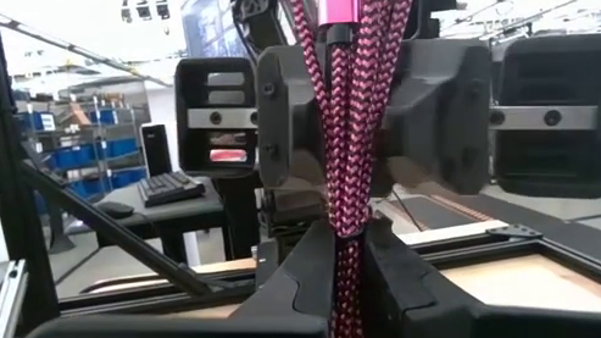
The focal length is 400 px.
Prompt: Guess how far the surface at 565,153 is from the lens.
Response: Somewhere near 157 mm.

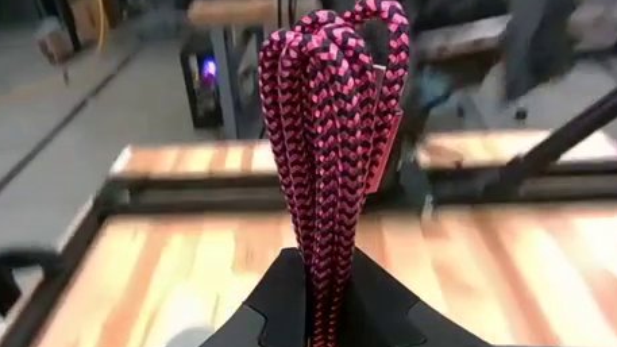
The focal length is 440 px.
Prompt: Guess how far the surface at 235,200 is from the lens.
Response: Somewhere near 562 mm.

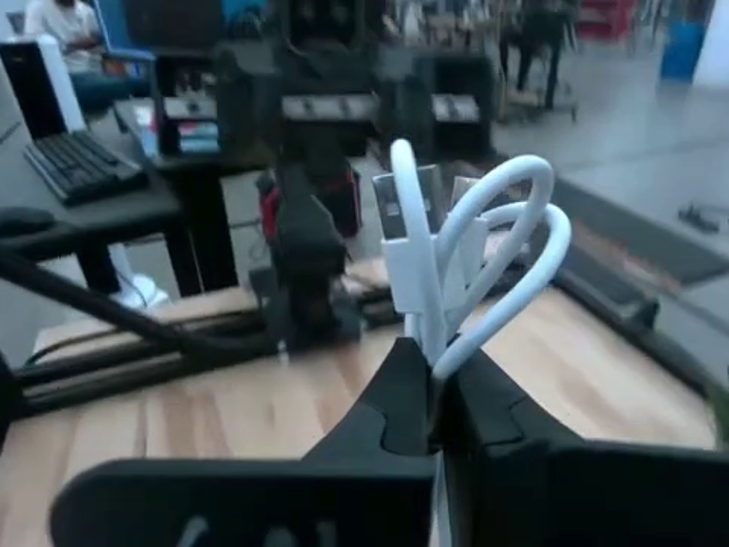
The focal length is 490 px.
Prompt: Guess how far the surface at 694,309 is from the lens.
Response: Somewhere near 2069 mm.

